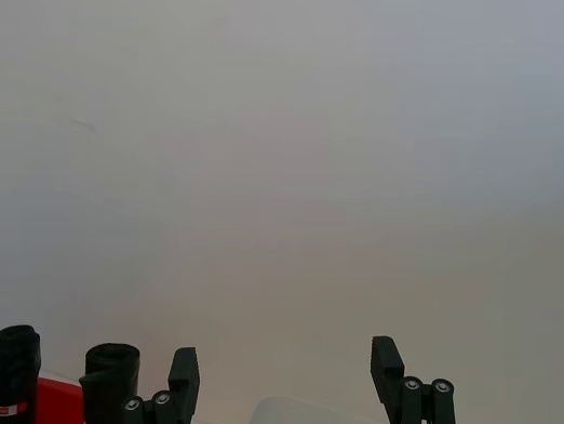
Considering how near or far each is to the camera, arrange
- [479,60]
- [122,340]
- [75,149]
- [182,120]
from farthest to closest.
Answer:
[122,340], [75,149], [182,120], [479,60]

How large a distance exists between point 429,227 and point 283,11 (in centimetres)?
26.9

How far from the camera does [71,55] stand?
49.3 centimetres

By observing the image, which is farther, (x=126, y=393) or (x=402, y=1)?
(x=402, y=1)

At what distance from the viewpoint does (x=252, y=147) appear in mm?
469

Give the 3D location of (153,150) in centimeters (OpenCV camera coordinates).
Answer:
(-14.9, -7.1, 49.3)

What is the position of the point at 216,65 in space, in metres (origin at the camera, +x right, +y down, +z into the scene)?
(-0.071, -0.158, 0.461)

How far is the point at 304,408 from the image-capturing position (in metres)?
0.441

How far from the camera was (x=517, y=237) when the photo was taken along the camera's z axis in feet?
1.405

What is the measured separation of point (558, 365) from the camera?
0.441 meters

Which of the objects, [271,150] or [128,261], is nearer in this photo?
[271,150]

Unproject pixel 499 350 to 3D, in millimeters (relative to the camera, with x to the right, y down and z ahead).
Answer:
(232, 149, 451)

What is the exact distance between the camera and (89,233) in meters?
0.528

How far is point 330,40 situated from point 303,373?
1.227 ft

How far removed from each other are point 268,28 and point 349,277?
0.278 metres

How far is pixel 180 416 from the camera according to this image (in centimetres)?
13.0

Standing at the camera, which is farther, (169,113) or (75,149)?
(75,149)

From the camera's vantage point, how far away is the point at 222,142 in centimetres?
47.5

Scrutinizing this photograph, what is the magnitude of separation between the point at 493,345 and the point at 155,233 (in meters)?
0.401

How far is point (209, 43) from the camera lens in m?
0.459

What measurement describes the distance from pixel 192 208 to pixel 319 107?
0.183 m

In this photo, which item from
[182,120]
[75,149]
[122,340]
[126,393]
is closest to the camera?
[126,393]

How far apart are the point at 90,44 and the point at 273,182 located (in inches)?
10.42
